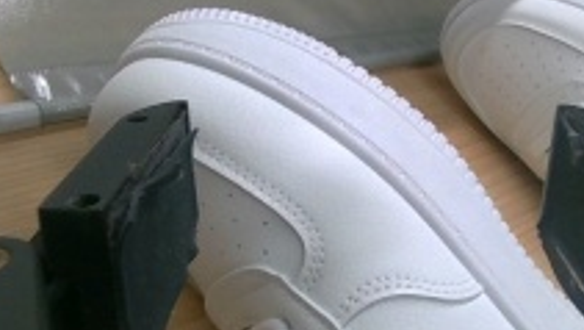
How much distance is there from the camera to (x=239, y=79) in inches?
6.98

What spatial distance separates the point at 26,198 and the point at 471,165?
242 mm

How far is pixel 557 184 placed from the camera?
0.10m

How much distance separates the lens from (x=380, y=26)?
41.1cm

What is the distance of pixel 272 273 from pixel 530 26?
0.772ft

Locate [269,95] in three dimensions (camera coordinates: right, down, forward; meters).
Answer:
(-0.006, -0.020, 0.175)

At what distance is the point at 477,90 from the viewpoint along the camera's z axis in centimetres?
36.0

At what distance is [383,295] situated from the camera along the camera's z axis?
167 mm

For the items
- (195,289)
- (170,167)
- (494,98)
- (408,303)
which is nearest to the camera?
(170,167)

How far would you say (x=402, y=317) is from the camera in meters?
0.17

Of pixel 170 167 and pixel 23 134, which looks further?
pixel 23 134

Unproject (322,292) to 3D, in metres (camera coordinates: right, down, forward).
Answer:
(0.009, 0.036, 0.169)

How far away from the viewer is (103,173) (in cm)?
8.0

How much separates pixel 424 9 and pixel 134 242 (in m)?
0.42

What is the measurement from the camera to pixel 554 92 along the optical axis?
0.33 meters

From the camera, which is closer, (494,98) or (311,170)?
(311,170)

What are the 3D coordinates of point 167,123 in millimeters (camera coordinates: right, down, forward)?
(-19, -7, 96)

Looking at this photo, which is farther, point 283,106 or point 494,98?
point 494,98

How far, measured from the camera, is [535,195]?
1.191 feet

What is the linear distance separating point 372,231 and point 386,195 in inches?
0.43

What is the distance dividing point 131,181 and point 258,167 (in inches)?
3.60

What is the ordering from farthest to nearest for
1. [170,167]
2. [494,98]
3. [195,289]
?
[494,98]
[195,289]
[170,167]
